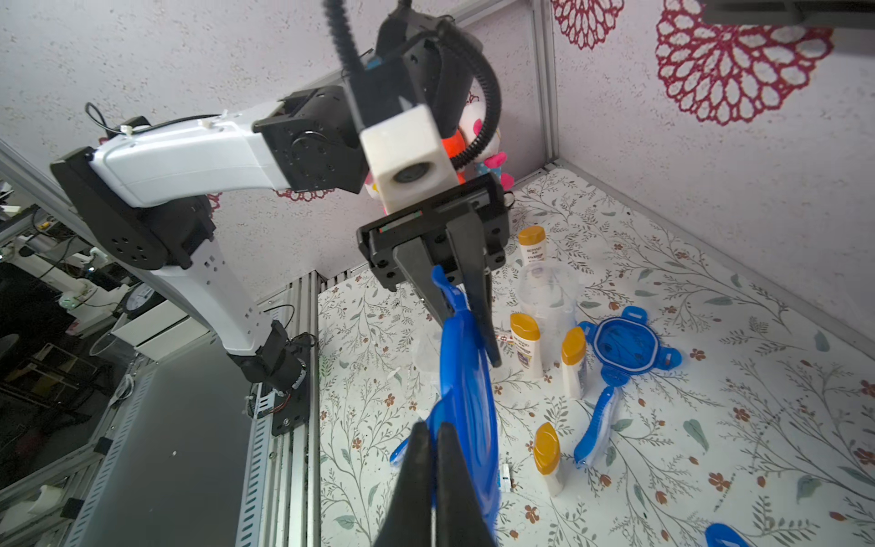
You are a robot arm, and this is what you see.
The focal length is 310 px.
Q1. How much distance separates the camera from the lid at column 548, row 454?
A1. about 29.4 cm

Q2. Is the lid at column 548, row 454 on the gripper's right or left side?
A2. right

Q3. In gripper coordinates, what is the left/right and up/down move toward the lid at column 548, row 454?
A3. right: 10.9 cm, down: 19.3 cm

